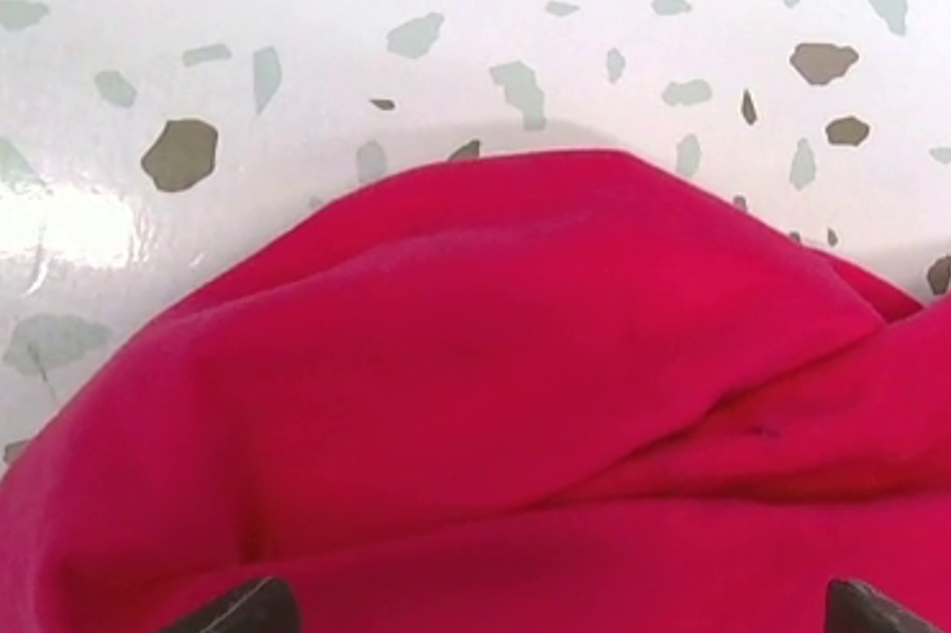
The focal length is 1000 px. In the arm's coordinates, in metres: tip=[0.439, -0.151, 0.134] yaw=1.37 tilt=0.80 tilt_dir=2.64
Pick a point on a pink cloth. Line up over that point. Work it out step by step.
Pink cloth: at (557, 431)
Spot straight below the gripper: (479, 524)
Error right in the picture ~ 0.019 m
Error up in the picture ~ 0.018 m
Picture right, in the arm's axes = (cos(yaw), sin(yaw)) = (cos(1.37), sin(1.37)) = (0.199, 0.980)
Picture up, in the arm's axes = (-sin(yaw), cos(yaw)) = (-0.980, 0.199)
Move = error right * picture right + error up * picture up = 0.019 * (0.199, 0.980) + 0.018 * (-0.980, 0.199) = (-0.014, 0.022) m
Target = tip + move = (0.439, -0.151) + (-0.014, 0.022) = (0.425, -0.129) m
Length of the move = sqrt((-0.014)**2 + 0.022**2) = 0.026 m
Lined up already (within 0.02 m)? 0.026 >= 0.02, so no
